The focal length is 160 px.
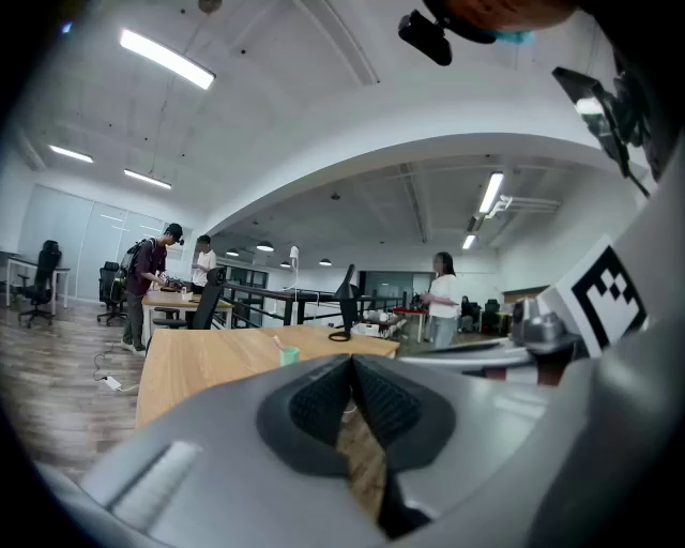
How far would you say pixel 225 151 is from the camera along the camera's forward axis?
2.190m

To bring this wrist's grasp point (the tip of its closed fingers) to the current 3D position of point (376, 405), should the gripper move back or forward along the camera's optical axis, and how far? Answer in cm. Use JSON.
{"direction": "back", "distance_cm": 3.8}

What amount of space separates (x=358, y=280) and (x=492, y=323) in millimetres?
4797

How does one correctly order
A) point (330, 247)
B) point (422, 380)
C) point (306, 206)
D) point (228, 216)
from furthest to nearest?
1. point (330, 247)
2. point (306, 206)
3. point (228, 216)
4. point (422, 380)

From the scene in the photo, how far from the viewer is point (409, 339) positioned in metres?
3.585

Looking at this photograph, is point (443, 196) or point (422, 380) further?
point (443, 196)

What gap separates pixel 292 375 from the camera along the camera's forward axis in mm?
71

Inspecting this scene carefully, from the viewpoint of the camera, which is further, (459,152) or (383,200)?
(383,200)

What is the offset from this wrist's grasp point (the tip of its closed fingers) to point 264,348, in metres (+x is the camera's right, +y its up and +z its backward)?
(-0.392, -0.306, -0.573)

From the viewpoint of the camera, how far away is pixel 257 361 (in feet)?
1.783

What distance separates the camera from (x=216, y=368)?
1.365 feet

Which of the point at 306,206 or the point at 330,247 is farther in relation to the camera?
the point at 330,247

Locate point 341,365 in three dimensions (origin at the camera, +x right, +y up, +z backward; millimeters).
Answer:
(-2, -59, -95)

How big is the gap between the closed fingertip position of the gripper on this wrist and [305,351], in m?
0.728

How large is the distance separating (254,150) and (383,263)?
4756mm

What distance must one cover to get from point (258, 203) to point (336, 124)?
54.97 inches

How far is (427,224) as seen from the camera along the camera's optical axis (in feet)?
14.559

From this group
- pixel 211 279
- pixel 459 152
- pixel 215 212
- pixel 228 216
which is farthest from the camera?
pixel 215 212

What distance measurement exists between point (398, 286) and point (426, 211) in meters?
2.517

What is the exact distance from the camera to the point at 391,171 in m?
2.671

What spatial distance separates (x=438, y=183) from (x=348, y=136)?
254.3 centimetres

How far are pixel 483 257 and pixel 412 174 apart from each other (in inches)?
174.37

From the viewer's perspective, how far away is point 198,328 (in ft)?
3.336

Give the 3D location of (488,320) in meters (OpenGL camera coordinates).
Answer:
(4.669, -1.552, -4.139)

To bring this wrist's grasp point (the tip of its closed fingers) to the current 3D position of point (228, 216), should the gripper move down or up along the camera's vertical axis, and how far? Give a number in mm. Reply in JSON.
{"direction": "up", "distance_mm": 1037}

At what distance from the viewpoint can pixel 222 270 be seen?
4.014ft

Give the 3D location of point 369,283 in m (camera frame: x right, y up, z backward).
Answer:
(0.833, -0.341, -5.466)
